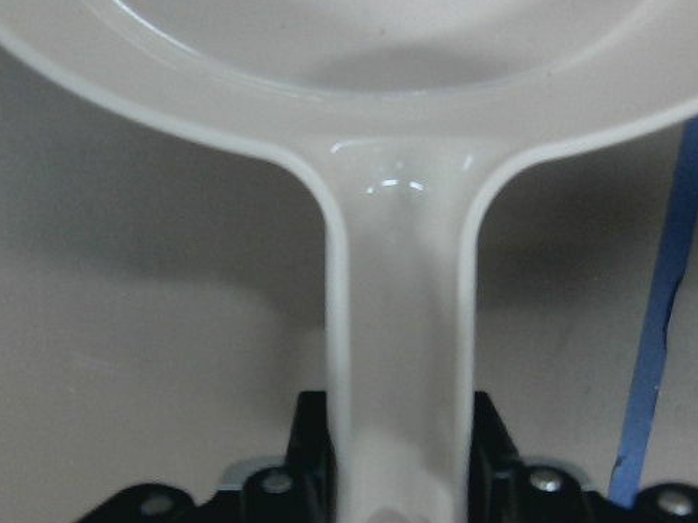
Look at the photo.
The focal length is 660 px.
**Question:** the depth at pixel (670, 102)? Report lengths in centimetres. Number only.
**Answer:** 15.4

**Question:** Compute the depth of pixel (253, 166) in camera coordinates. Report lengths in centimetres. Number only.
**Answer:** 20.1

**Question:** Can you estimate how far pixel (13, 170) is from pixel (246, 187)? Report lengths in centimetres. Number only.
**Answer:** 7.0

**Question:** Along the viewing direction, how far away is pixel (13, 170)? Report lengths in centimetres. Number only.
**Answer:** 19.9

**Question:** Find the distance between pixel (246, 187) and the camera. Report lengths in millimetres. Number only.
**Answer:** 202

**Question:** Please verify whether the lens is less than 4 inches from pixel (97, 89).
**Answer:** no

